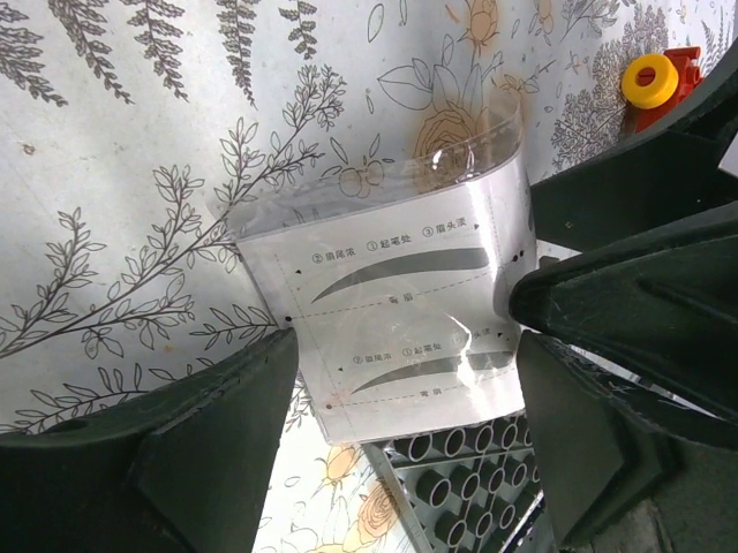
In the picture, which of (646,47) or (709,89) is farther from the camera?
(646,47)

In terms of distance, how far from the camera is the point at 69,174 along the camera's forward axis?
0.110 metres

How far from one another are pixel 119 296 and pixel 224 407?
0.148 feet

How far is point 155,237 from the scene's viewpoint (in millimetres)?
124

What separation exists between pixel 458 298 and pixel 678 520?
0.280 ft

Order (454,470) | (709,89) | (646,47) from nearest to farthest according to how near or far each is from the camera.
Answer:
(709,89), (454,470), (646,47)

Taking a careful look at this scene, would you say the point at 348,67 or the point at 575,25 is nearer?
the point at 348,67

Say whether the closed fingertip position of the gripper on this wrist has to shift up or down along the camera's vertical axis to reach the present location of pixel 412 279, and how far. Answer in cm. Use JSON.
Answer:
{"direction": "up", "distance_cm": 2.0}

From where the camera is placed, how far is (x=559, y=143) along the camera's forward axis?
238 millimetres

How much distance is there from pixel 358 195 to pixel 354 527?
131 mm

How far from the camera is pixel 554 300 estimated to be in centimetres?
13.1

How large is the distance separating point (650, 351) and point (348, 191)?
3.81 inches

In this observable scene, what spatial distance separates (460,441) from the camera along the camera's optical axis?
21.4 cm

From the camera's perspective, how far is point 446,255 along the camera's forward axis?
135 millimetres

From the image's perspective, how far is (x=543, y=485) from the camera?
0.118 meters

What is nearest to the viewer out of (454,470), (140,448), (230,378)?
(140,448)

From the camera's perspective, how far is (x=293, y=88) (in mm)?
140

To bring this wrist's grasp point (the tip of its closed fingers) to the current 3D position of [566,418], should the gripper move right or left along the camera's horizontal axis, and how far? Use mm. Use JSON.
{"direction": "right", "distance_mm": 32}

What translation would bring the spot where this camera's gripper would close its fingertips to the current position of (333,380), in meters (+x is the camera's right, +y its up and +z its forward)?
(-0.021, -0.012, 0.008)

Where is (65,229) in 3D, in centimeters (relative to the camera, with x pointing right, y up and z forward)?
(-6.5, 1.0, 11.2)

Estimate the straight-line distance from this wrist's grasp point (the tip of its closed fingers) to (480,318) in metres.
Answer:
0.025

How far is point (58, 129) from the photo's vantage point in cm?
10.8

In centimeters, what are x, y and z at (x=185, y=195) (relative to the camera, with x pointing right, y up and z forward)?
(-4.5, 2.0, 12.7)

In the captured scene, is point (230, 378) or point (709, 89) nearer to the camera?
point (230, 378)

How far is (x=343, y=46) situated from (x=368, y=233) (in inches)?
2.32

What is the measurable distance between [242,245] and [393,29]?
3.35 inches

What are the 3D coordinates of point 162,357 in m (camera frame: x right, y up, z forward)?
(-0.053, -0.021, 0.131)
